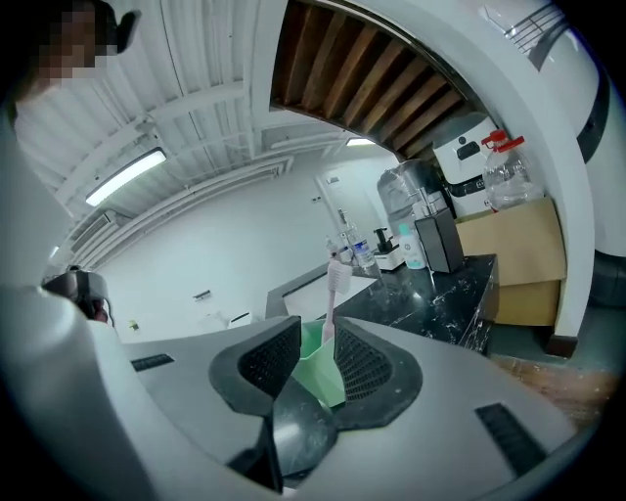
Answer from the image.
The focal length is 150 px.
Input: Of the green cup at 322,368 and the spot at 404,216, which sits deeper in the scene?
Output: the spot at 404,216
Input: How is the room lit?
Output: Brightly, by ceiling lights
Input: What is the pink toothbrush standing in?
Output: A green cup
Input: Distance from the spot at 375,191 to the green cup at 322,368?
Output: 3.80 m
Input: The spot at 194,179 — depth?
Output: 1.95 m
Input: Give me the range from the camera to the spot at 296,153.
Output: 2.49 m
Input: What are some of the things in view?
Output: Toothbrush, cup, bottles, cardboard box, counter, ceiling lights
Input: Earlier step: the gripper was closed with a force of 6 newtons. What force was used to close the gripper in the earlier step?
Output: The gripper was closed with a force of 6 newtons.
